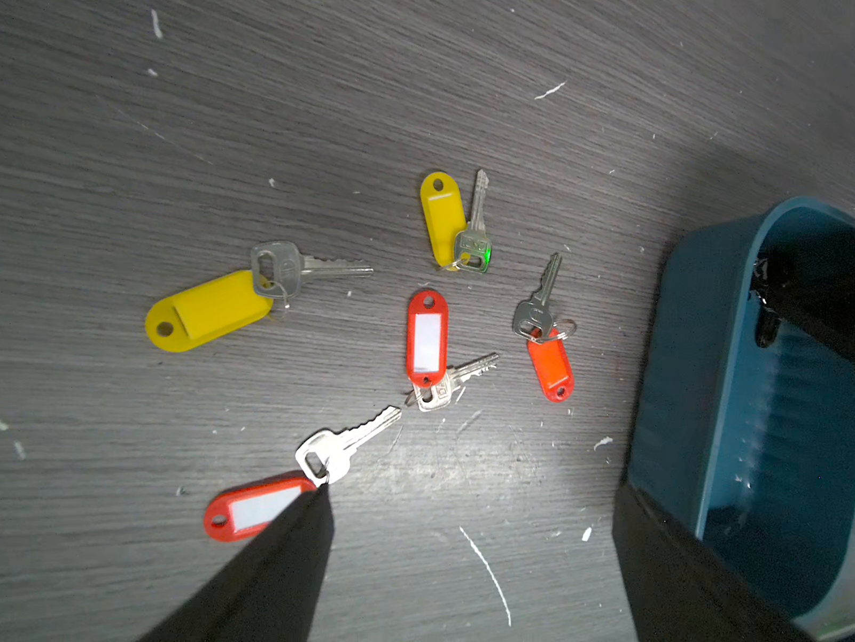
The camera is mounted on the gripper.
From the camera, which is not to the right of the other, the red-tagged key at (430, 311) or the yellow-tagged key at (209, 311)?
the yellow-tagged key
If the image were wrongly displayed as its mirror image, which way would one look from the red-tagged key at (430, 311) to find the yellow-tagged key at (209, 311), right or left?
right
